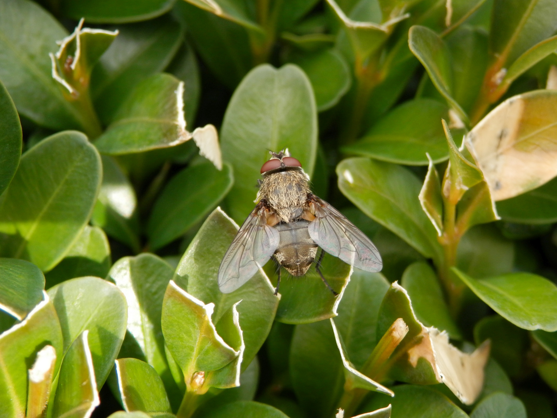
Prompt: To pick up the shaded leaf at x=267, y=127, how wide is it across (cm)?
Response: 0.8 centimeters

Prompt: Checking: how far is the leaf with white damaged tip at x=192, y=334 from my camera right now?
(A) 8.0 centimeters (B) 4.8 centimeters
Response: B

